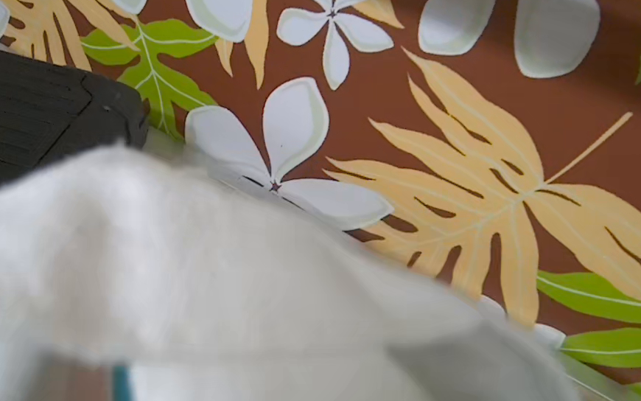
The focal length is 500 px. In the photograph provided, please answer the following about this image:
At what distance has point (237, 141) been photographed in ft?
1.648

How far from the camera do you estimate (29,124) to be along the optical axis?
340mm

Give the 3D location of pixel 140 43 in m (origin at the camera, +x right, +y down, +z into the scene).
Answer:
(-0.187, -0.151, 0.496)

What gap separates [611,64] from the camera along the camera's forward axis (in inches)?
13.85

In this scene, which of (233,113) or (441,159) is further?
(233,113)

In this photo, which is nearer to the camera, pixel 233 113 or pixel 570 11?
pixel 570 11

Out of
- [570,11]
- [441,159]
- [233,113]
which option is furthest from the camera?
[233,113]

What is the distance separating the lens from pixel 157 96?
0.519 meters

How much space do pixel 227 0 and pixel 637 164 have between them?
0.320 m

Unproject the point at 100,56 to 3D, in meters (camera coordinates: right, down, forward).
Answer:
(-0.247, -0.151, 0.529)

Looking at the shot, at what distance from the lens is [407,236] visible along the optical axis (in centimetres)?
47.1

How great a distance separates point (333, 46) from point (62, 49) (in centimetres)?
34.2

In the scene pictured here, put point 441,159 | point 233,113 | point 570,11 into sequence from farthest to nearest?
point 233,113, point 441,159, point 570,11

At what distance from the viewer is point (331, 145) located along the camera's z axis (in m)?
0.459

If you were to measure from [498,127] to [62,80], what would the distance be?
341 millimetres

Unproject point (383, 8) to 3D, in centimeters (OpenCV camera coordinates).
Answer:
(4.0, -12.8, 38.9)

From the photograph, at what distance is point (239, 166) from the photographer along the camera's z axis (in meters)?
0.515

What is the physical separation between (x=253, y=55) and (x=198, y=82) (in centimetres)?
7.3

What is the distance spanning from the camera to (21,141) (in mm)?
324

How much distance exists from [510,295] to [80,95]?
39.0 centimetres

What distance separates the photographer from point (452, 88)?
0.396 m

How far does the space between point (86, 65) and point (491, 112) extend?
42.4cm
